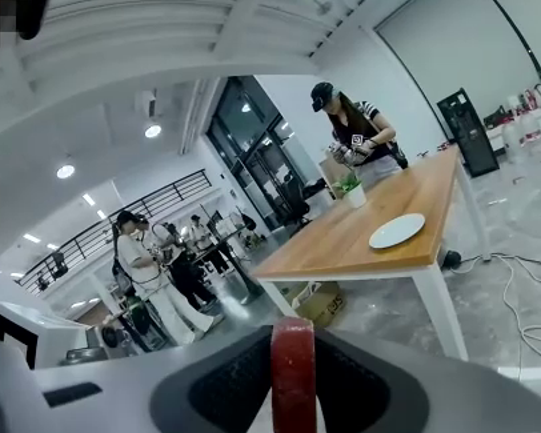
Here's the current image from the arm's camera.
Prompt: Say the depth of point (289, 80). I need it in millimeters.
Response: 3861 millimeters

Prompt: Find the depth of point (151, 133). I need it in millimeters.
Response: 6220 millimeters

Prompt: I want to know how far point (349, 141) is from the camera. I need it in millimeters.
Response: 1387 millimeters

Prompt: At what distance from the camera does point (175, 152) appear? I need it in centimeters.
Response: 744.5 centimeters

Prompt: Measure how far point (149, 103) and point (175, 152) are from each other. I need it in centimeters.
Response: 275.2 centimeters

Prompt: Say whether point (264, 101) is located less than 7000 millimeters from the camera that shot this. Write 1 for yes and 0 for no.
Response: 1

